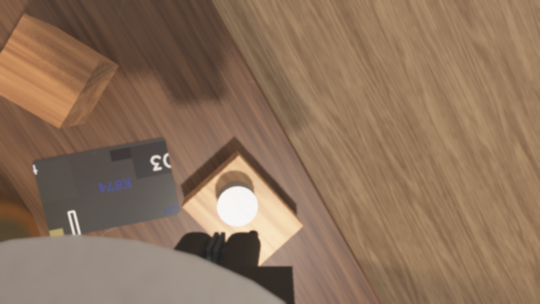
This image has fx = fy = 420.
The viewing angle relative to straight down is 10 degrees.
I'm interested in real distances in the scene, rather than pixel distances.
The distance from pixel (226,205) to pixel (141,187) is 2.7 inches.
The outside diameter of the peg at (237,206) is 1.0 inches.
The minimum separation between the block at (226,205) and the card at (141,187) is 0.2 inches.
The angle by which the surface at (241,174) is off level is 0 degrees.
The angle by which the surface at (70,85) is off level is 0 degrees.
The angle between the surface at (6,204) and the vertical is 4 degrees.
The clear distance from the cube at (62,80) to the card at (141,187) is 0.7 inches.
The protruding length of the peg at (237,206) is 0.7 inches.
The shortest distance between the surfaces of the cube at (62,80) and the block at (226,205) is 3.2 inches.
